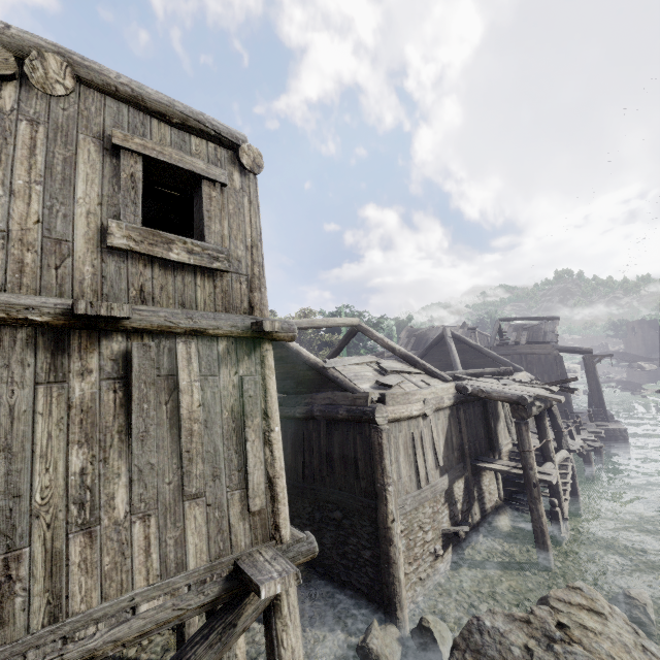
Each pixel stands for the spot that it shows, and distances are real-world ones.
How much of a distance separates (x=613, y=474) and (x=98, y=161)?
24047mm

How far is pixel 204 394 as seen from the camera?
3852mm

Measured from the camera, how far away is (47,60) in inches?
136

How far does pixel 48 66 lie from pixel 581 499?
19281mm

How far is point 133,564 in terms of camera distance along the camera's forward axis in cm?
315

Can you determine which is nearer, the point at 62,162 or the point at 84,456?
the point at 84,456

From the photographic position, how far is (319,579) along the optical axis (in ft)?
32.1

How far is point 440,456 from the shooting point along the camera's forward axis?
10891 millimetres

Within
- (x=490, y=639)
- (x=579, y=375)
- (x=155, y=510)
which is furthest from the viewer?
(x=579, y=375)

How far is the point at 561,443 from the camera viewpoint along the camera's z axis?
1393 cm

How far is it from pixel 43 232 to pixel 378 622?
10.5m

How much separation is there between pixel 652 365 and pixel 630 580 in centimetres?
7551

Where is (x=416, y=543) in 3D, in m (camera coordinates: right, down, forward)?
(2.43, 6.05, 9.33)

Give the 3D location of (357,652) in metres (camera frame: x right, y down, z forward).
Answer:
(0.59, 6.97, 7.14)

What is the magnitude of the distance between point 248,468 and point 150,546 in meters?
1.16

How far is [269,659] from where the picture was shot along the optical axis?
12.5 feet

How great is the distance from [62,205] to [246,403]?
2852mm

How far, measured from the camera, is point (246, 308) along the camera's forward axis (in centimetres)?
445

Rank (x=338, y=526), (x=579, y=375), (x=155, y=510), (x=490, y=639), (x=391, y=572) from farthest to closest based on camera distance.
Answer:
(x=579, y=375), (x=338, y=526), (x=391, y=572), (x=490, y=639), (x=155, y=510)

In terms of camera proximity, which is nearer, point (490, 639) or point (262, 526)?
point (262, 526)

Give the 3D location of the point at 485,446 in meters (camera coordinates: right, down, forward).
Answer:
(6.36, 4.76, 13.53)

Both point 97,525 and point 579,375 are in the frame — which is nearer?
point 97,525

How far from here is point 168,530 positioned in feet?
11.1
